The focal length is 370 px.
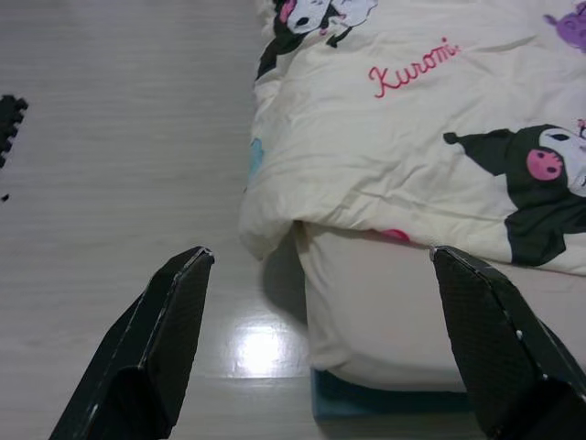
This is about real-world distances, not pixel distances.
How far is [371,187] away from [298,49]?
0.845ft

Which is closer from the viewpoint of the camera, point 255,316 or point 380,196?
point 380,196

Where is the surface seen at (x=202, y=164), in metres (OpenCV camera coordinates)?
(-0.235, -0.146, 0.951)

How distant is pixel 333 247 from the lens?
435 millimetres

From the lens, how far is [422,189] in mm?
428

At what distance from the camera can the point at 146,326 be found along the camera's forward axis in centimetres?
7.4

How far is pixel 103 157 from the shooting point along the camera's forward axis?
956mm

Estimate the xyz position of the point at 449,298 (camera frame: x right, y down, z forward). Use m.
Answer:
(0.043, 0.021, 0.105)

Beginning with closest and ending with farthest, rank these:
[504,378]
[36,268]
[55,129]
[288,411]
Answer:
[504,378] < [288,411] < [36,268] < [55,129]

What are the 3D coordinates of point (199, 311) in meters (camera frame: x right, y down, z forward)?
(-0.026, 0.024, 0.102)

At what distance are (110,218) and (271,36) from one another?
55.4cm

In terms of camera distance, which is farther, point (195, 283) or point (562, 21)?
point (562, 21)

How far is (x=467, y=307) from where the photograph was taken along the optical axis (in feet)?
0.307

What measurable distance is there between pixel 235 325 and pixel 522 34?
2.261ft

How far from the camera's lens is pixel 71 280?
81.4cm

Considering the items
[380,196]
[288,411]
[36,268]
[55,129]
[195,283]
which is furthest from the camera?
[55,129]

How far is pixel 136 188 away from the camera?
913 millimetres

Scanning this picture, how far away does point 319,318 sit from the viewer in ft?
1.377

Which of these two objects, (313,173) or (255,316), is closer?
(313,173)

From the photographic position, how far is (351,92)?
482 mm

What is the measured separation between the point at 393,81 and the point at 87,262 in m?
0.732

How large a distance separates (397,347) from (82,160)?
2.942 ft

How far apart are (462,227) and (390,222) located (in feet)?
0.265
